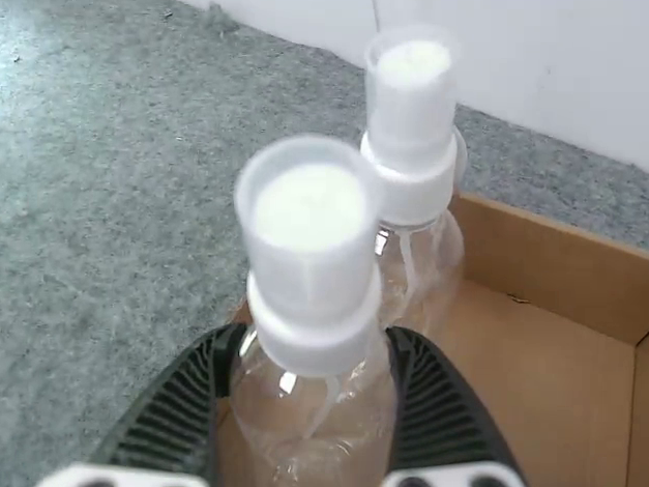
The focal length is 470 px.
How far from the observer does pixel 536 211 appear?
27.8 cm

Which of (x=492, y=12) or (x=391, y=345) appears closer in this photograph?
(x=391, y=345)

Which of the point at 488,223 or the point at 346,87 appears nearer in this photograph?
the point at 488,223

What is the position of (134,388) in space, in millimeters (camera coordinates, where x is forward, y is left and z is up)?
(201, 81, -61)

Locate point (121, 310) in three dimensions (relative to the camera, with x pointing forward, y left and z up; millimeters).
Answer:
(226, 97, -32)

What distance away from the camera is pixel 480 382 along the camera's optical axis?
0.20m

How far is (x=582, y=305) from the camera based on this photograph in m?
0.22

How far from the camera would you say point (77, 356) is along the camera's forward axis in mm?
210

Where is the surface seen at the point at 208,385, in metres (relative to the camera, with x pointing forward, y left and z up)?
(0.096, 0.024, -0.029)

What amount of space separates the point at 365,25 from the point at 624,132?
0.20 metres

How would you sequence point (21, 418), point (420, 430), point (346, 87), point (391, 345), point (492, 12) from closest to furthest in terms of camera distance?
point (420, 430)
point (391, 345)
point (21, 418)
point (492, 12)
point (346, 87)

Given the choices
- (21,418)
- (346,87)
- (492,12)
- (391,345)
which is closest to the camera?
(391,345)

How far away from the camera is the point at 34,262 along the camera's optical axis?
24.3 centimetres

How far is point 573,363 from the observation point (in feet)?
0.70

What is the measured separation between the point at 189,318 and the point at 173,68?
0.751ft

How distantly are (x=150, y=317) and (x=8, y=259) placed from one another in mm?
87

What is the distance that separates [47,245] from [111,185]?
0.05 m

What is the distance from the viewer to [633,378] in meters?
0.20

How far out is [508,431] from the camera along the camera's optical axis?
0.631 ft

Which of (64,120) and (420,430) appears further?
(64,120)

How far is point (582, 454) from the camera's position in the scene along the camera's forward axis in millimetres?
187

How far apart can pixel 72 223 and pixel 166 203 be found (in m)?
0.05

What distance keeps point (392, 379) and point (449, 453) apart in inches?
1.16
